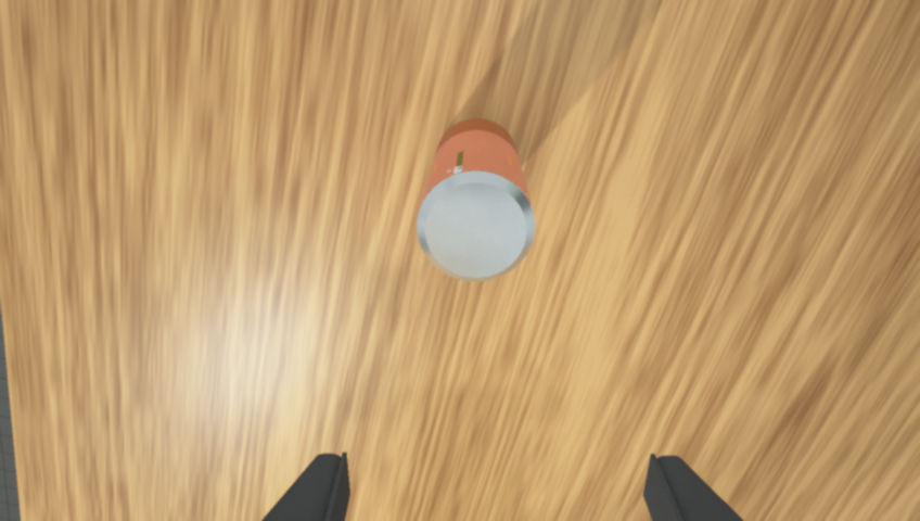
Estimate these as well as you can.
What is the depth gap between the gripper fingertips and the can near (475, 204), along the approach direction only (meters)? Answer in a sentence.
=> The gripper's remaining advance to be level with the can near (475, 204) is 0.134 meters.
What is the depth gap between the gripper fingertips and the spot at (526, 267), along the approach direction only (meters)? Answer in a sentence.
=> The gripper's remaining advance to be level with the spot at (526, 267) is 0.266 meters.
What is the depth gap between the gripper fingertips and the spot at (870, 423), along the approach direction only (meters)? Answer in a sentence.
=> The gripper's remaining advance to be level with the spot at (870, 423) is 0.257 meters.
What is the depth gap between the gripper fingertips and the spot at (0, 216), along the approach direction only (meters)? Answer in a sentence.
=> The gripper's remaining advance to be level with the spot at (0, 216) is 0.277 meters.
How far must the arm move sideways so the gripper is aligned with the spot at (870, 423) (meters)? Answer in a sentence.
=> With respect to the gripper tips, the lateral displacement of the spot at (870, 423) is 0.311 meters to the right.
